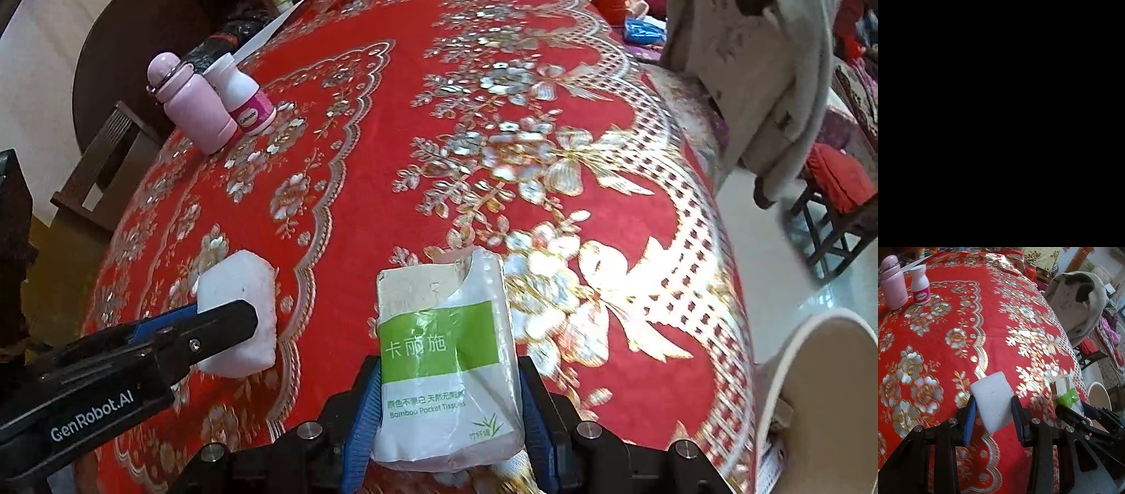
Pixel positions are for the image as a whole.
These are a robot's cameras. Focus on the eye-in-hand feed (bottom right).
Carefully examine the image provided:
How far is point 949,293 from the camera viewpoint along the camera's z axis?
0.258 metres

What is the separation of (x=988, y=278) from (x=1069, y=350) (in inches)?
15.76

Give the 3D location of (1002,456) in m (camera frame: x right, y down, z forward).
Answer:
(0.004, 0.130, 0.142)

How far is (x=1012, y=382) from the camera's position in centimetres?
19.7

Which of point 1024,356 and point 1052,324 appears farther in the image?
point 1052,324

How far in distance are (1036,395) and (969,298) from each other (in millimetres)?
291

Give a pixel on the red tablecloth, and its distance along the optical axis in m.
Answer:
(961, 311), 0.236 m

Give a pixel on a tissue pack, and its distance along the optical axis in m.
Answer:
(1065, 392), 0.149 m

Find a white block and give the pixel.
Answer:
[992, 399]

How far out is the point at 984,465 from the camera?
0.129 m

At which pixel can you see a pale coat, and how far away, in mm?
(1077, 304), 557 mm

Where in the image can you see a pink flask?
[893, 285]

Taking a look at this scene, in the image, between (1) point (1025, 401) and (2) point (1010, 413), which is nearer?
(2) point (1010, 413)

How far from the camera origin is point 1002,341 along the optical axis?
229 mm

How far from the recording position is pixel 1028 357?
230 mm

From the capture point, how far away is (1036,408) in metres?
0.190

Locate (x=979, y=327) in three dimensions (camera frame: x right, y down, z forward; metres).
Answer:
(-0.045, -0.090, 0.229)

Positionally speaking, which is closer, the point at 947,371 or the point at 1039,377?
the point at 947,371

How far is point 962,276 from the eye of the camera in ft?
1.067

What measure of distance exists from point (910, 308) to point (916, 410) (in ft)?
0.857

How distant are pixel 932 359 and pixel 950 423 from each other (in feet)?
0.469

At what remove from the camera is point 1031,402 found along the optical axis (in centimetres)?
19.2

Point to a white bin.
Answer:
[1100,393]
